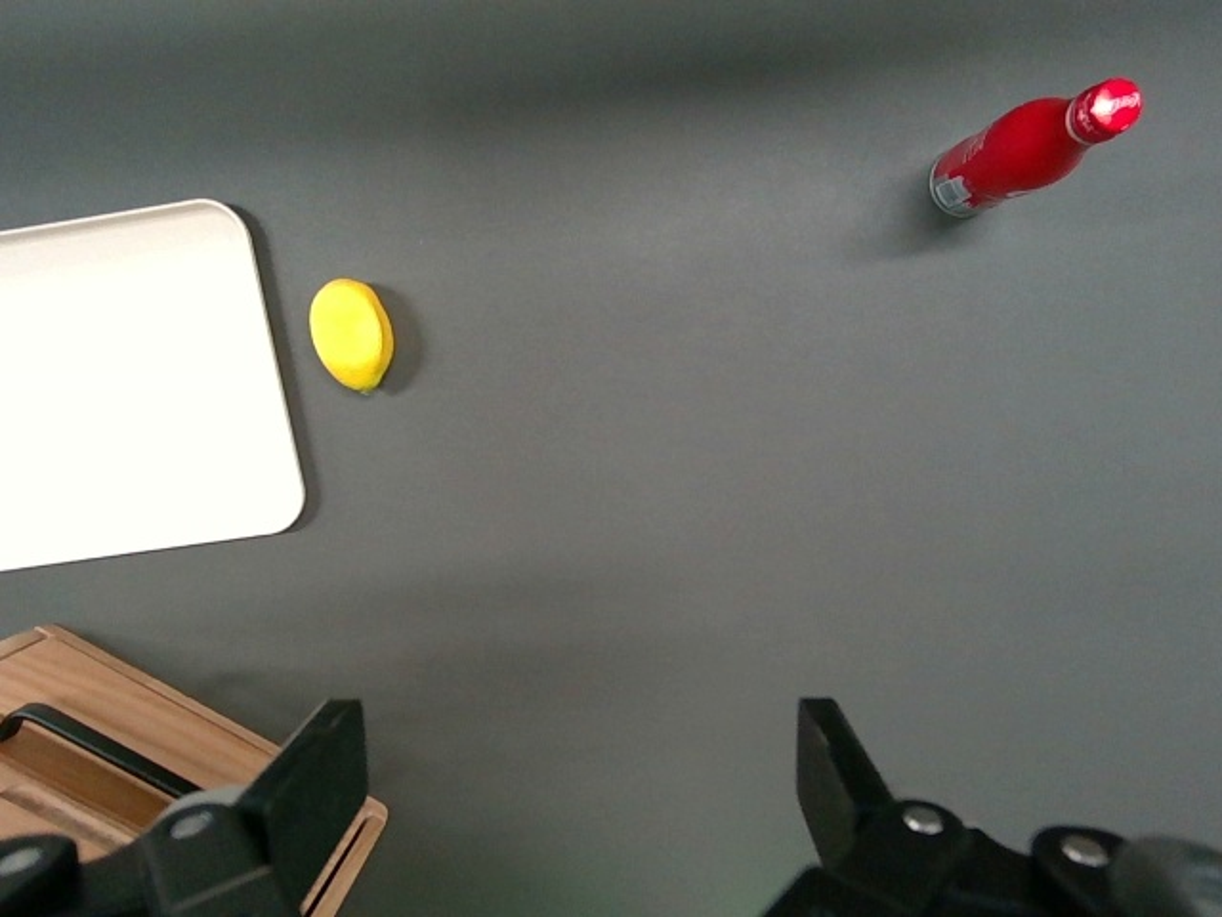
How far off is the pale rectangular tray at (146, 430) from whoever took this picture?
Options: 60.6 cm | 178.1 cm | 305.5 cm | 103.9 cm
60.6 cm

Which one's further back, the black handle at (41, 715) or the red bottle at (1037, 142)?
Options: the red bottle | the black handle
the black handle

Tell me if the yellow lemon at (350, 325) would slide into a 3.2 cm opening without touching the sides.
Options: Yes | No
No

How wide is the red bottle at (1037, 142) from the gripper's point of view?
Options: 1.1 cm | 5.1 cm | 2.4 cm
5.1 cm

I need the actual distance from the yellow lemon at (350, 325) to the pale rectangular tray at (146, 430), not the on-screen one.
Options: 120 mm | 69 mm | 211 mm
211 mm

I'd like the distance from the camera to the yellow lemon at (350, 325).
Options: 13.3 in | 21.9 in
21.9 in

